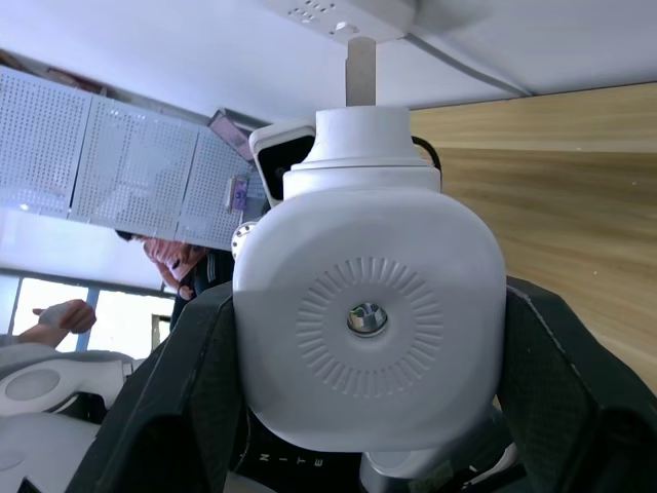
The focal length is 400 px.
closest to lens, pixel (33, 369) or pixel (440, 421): pixel (440, 421)
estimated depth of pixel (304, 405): 8 cm
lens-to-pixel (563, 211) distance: 34 cm
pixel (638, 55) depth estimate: 32 cm
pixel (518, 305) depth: 8 cm
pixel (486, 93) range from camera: 46 cm
